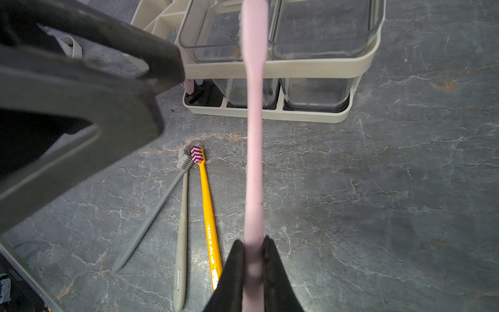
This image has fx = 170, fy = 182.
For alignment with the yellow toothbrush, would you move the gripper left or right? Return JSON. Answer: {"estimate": "left"}
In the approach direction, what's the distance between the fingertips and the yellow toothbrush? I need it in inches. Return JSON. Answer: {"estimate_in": 5.9}
